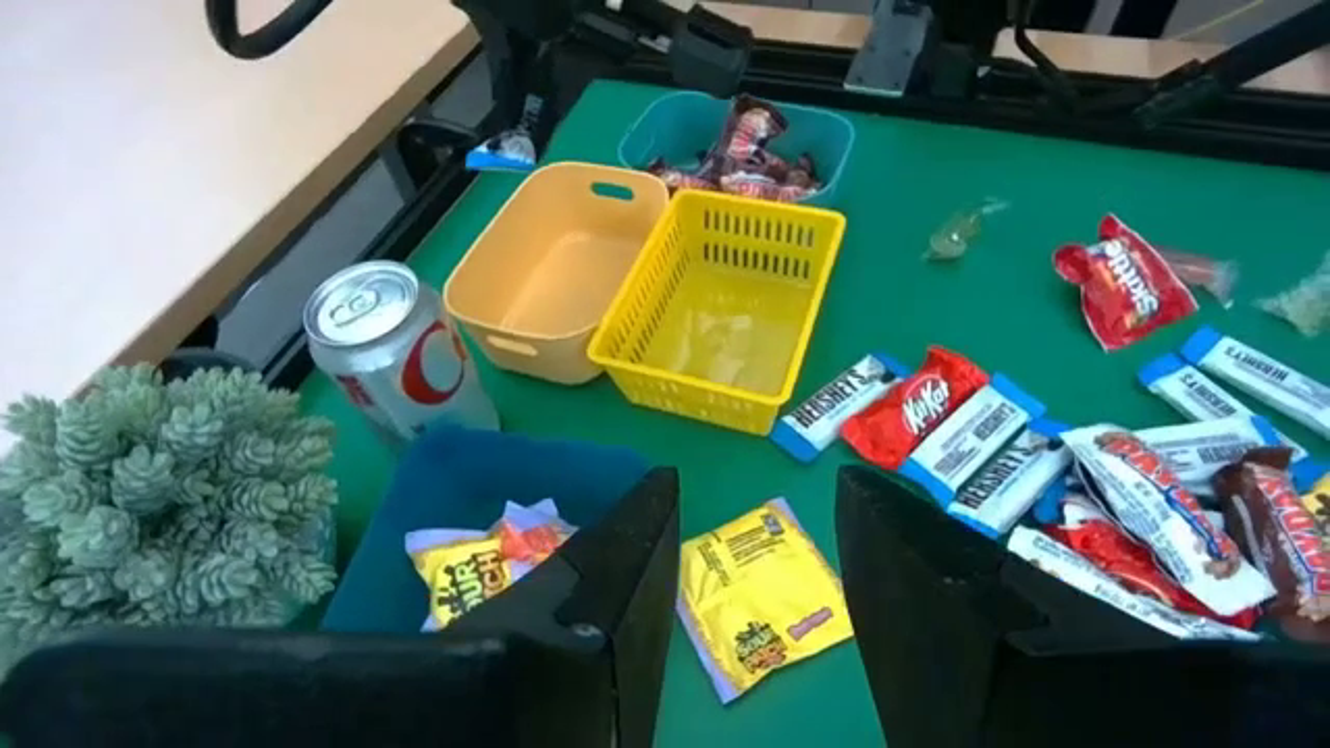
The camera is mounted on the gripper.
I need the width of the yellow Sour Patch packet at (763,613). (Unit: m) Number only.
0.08

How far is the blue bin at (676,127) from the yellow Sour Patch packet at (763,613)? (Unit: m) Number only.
0.37

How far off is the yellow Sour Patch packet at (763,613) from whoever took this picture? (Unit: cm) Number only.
32

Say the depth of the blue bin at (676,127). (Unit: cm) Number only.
52

